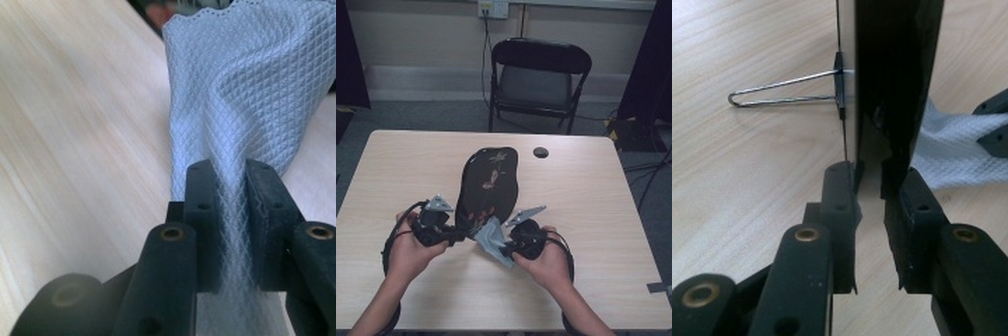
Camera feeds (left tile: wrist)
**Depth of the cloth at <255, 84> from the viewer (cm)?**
about 9.6 cm

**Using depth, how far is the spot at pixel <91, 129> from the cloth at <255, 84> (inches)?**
about 4.2 in

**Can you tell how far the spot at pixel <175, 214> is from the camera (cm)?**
about 8.2 cm

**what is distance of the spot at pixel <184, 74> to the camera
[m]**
about 0.112 m

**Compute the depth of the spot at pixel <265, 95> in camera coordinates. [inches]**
about 3.8 in

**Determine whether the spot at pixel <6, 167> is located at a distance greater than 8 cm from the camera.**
yes

